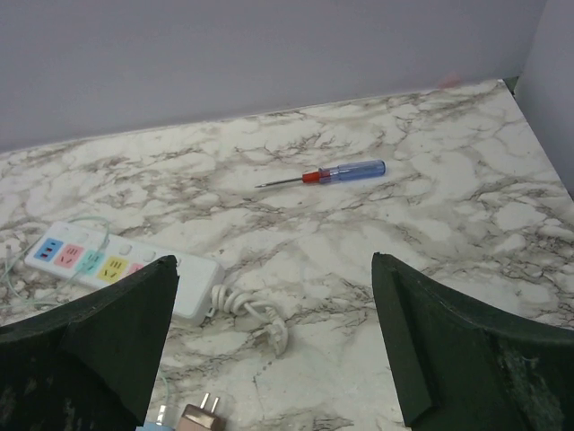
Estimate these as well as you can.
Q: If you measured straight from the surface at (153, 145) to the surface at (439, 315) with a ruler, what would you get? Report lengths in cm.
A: 66.3 cm
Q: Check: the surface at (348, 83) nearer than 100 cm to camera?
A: yep
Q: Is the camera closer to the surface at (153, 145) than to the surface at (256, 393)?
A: nope
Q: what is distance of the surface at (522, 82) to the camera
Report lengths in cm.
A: 58.6 cm
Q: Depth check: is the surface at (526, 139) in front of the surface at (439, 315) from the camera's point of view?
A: nope
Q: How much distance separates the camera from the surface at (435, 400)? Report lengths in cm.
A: 8.7 cm
